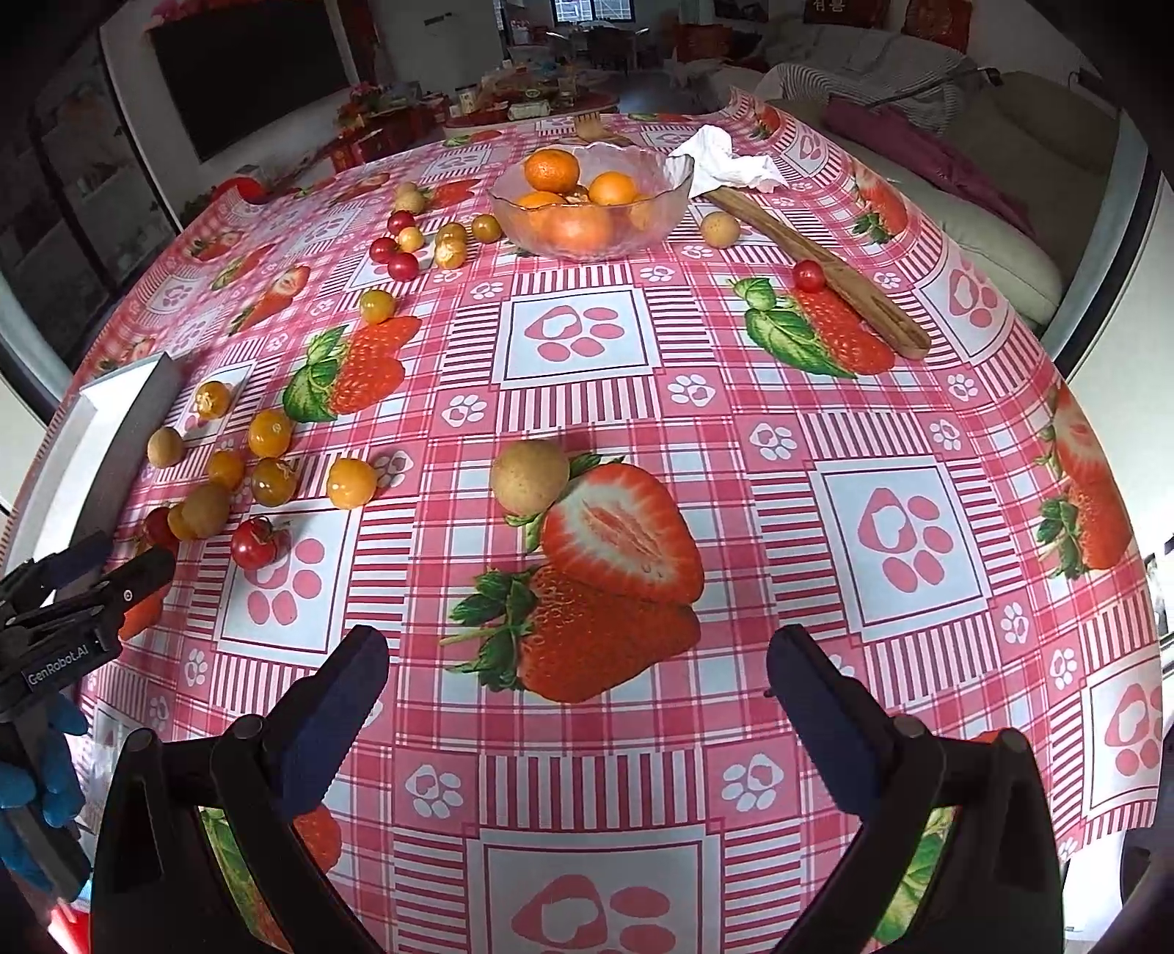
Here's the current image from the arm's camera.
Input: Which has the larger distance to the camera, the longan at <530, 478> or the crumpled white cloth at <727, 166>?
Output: crumpled white cloth
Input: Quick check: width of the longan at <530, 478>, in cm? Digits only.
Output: 3
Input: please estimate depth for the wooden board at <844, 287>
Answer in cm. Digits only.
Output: 20
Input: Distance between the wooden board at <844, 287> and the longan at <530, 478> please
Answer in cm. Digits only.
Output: 21
